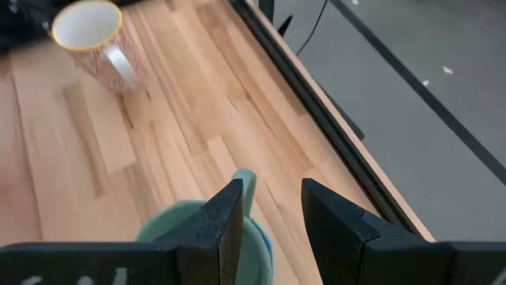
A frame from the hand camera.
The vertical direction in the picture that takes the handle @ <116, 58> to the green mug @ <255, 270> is down.
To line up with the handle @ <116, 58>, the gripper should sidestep left.
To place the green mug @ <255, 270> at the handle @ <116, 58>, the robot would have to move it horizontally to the left in the image.
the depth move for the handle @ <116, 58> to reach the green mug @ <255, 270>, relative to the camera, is closer
